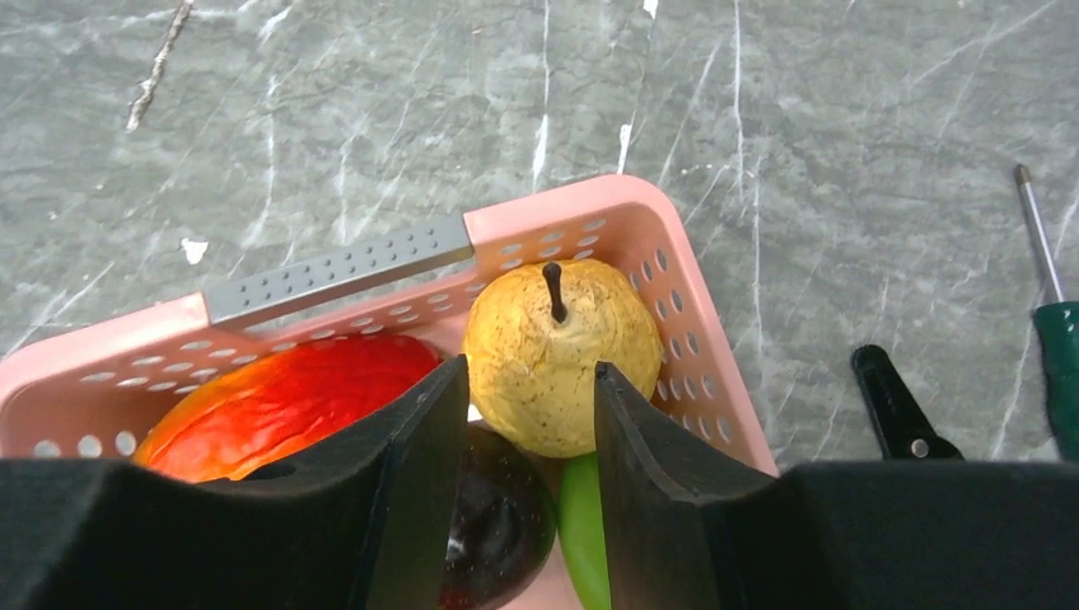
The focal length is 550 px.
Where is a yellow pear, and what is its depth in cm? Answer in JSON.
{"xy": [554, 318], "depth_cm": 16.4}
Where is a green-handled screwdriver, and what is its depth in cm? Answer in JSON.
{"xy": [1054, 369], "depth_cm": 25.9}
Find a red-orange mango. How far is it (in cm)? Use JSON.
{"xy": [286, 408], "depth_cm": 18.4}
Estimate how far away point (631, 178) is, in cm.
17.7
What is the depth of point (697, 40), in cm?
28.3
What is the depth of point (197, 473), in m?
0.174
